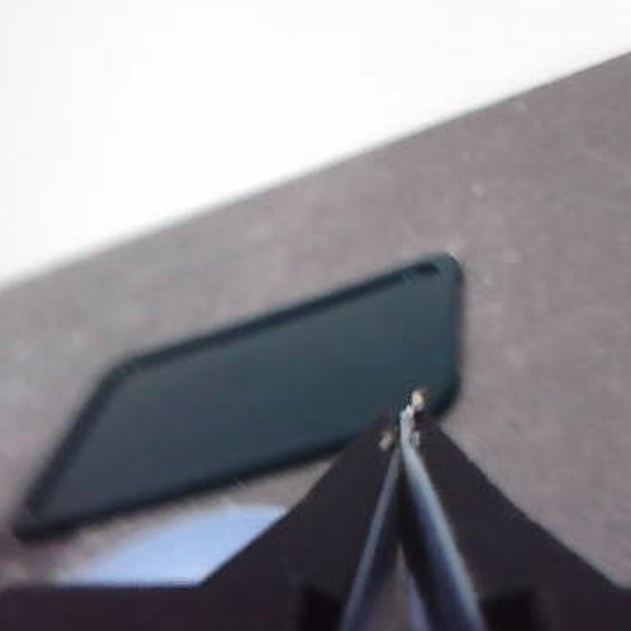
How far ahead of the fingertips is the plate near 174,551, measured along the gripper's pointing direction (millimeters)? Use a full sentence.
Moving straight along its axis, the tool tip reaches the level of the plate near 174,551 after 179 mm.
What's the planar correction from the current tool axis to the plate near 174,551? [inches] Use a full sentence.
The alignment correction needed for the plate near 174,551 in the gripper's frame is 3.9 in left and 6.5 in down.
